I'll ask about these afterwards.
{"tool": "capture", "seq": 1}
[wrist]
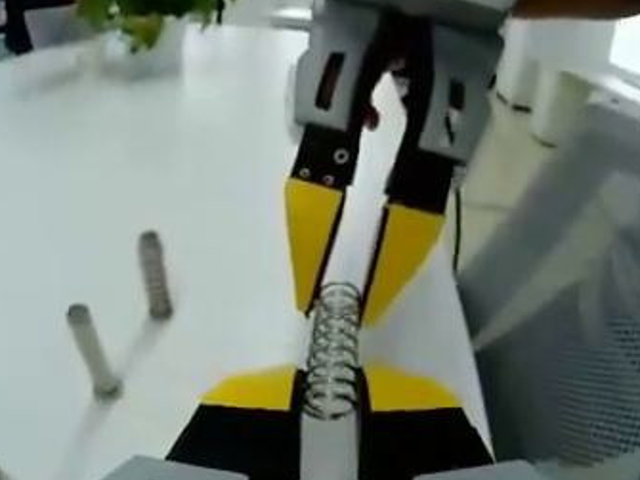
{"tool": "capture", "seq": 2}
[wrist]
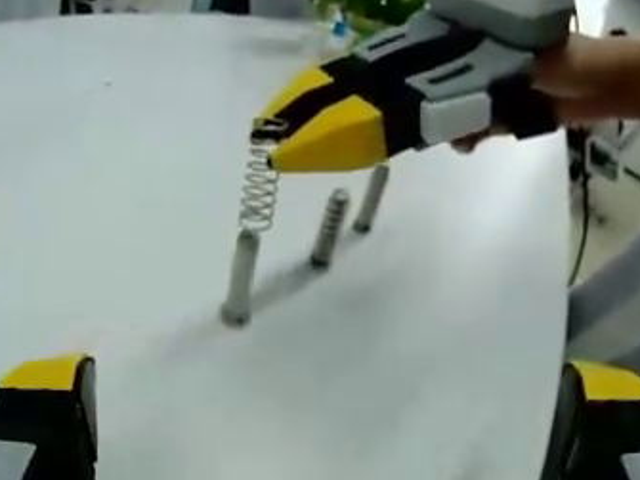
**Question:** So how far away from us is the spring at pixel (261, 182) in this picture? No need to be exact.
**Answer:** around 7 inches

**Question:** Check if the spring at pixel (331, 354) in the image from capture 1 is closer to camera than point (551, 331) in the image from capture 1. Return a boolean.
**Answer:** true

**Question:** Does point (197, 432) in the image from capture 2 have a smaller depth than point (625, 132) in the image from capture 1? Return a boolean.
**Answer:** true

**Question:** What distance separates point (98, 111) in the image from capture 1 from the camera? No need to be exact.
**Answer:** around 21 inches

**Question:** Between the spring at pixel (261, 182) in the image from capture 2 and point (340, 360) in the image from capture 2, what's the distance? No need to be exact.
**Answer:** around 4 inches

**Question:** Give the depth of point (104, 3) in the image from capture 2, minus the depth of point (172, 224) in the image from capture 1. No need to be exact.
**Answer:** 70 inches

